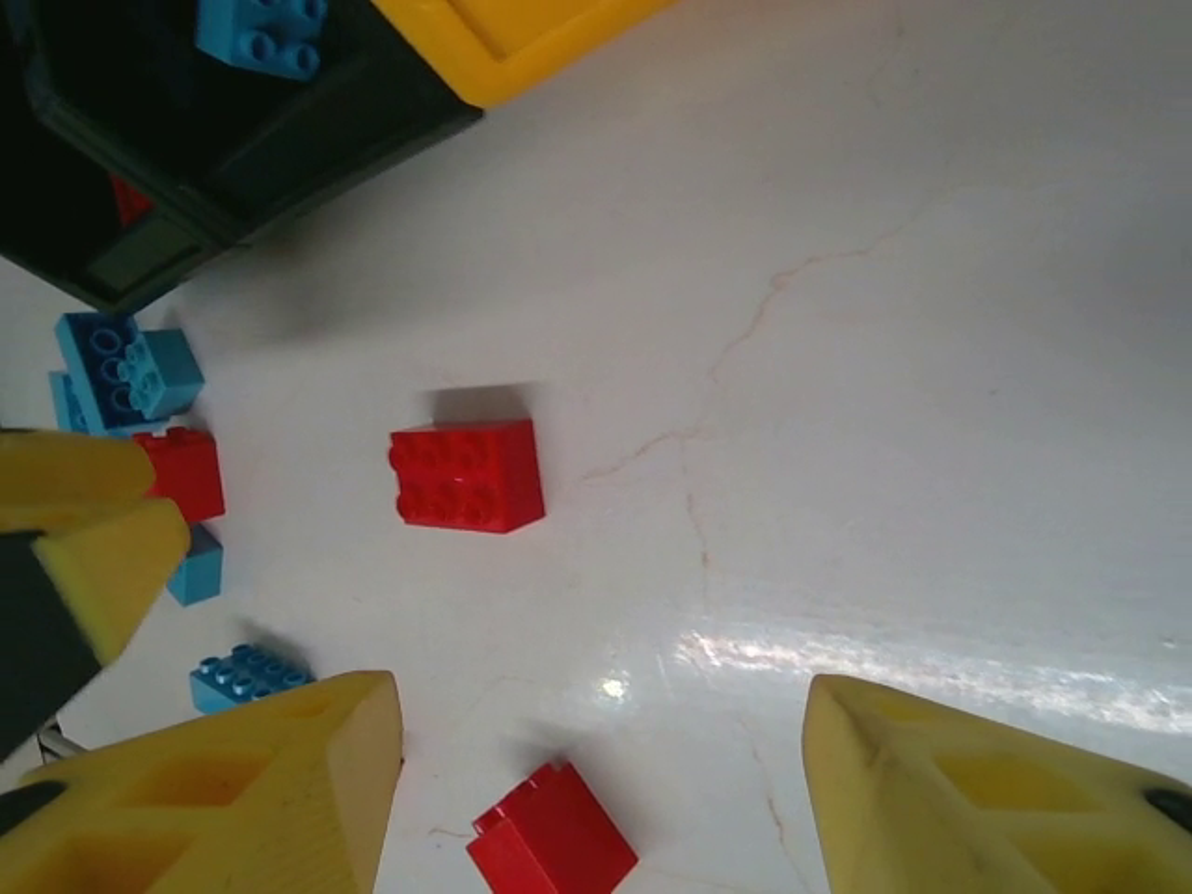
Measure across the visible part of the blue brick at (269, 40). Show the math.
True size ~ 3.6 cm
Edge pixels: (196, 40), (315, 40)
Apparent size = 315 - 196 = 119 px
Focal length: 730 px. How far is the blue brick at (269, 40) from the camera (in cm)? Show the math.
Distance = focal length * true size / apparent size = 730 * 3.6 / 119 = 22.1 cm
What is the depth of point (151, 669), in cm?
47.1
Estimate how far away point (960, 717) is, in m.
0.078
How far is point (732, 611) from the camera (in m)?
0.198
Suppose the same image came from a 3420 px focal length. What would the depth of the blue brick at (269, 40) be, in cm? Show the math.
Distance = focal length * true size / apparent size = 3420 * 3.6 / 119 = 103.5 cm
